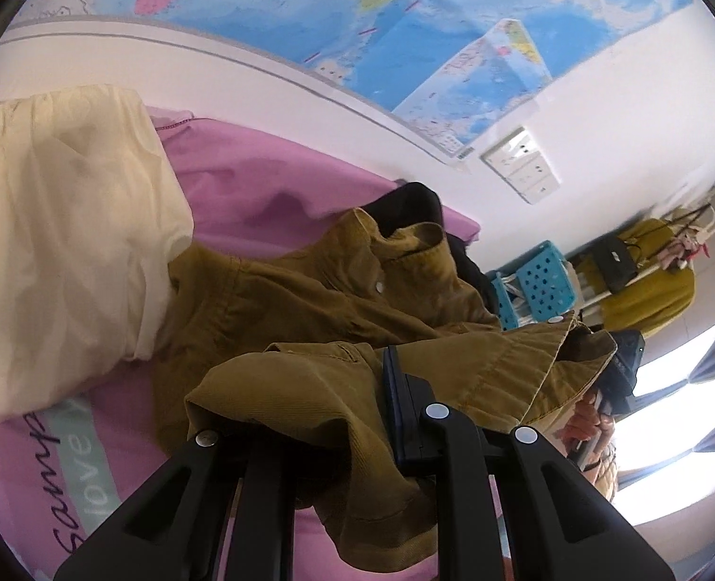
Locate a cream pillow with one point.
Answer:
[64, 234]

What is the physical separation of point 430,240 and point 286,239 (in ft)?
0.564

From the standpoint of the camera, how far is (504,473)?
0.208 ft

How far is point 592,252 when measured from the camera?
92.2 cm

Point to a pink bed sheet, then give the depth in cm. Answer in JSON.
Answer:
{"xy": [250, 178], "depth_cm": 27.6}

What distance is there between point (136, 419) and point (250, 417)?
0.157 m

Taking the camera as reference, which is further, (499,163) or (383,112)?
(499,163)

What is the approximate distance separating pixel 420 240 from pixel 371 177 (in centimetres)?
10.7

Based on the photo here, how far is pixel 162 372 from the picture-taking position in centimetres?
14.9

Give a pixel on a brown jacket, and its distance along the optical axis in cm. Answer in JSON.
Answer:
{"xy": [315, 301], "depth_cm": 21.1}

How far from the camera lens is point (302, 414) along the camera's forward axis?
72 millimetres

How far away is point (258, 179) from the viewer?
28.2 cm

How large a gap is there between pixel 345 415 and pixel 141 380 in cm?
18.0

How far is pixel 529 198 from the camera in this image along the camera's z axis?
508 mm

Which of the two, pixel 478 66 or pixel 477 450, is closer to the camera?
pixel 477 450

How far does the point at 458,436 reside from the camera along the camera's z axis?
0.069m

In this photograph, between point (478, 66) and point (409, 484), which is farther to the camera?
point (478, 66)

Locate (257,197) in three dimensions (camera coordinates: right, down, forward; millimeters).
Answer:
(-111, -102, 300)

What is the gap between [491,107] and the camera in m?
0.282

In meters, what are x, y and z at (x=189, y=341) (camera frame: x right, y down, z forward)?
(-0.102, 0.031, 0.155)
